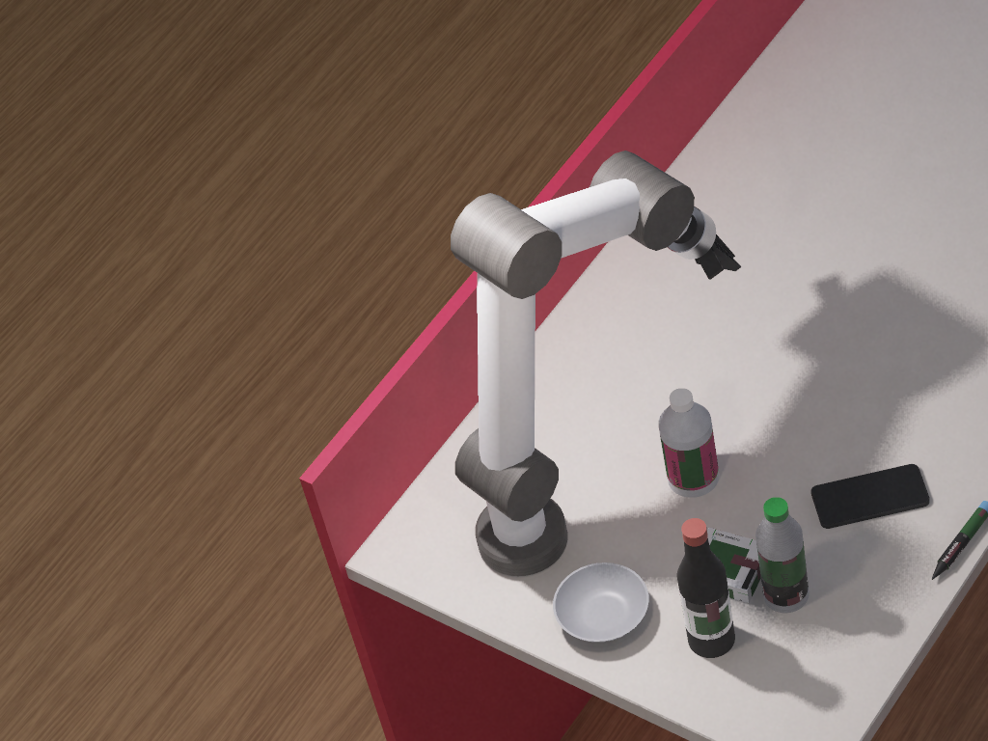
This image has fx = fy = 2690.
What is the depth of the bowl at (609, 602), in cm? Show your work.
True size ≈ 12.1 cm
Edges: (553, 602), (647, 602)
Size in the image = 647 − 553 = 94 px
Distance = focal length × true size / size in the image = 2690 × 12.1 / 94 = 346.3 cm
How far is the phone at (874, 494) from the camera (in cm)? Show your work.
True size ≈ 14.4 cm
Edges: (815, 508), (923, 483)
Size in the image = √((923 − 815)² + (508 − 483)²) = 111 px
Distance = focal length × true size / size in the image = 2690 × 14.4 / 111 = 349.0 cm
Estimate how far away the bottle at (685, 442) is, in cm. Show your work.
True size ≈ 6.6 cm
Edges: (662, 446), (713, 439)
Size in the image = √((713 − 662)² + (446 − 439)²) = 51 px
Distance = focal length × true size / size in the image = 2690 × 6.6 / 51 = 348.1 cm
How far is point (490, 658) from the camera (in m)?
4.030
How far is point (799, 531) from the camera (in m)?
3.317
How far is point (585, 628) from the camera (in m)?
3.431
